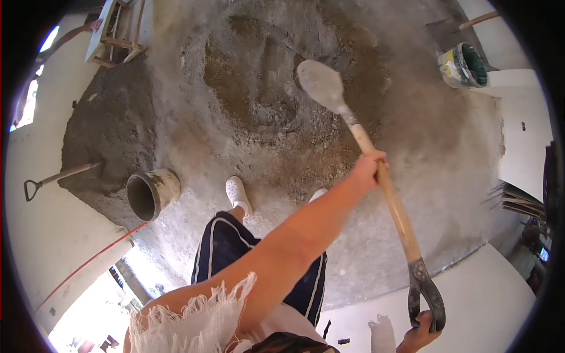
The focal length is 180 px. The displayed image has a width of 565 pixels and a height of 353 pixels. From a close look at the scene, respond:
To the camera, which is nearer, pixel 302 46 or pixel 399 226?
pixel 399 226

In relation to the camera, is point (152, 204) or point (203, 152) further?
point (203, 152)

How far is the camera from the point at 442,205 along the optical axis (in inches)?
38.59

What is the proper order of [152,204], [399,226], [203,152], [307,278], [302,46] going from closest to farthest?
[399,226]
[307,278]
[302,46]
[152,204]
[203,152]

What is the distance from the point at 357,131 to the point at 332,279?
3.864 feet

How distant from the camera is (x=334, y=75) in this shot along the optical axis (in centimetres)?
55.4

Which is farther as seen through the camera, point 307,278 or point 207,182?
point 207,182

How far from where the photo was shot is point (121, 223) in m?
1.32

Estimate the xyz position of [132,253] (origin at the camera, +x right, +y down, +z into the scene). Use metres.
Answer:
(-1.921, 0.845, 1.594)

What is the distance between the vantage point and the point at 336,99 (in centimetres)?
58.9

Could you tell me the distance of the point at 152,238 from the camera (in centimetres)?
137.9

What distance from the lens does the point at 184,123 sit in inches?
39.76

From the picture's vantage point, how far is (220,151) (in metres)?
1.00

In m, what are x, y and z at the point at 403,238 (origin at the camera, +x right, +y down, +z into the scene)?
(0.259, 0.108, 0.313)

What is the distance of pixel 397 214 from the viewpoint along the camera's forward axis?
0.35 m

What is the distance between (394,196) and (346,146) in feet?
1.91

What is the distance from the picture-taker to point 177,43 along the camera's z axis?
0.82 metres

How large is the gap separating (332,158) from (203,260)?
76.5cm

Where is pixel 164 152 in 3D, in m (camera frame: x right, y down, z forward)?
(-0.842, -0.252, 1.077)

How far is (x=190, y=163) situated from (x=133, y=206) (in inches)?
19.67

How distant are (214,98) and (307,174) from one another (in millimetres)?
642

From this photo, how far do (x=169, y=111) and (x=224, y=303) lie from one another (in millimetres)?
1282

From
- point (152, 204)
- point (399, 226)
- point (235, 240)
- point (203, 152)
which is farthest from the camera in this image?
point (203, 152)
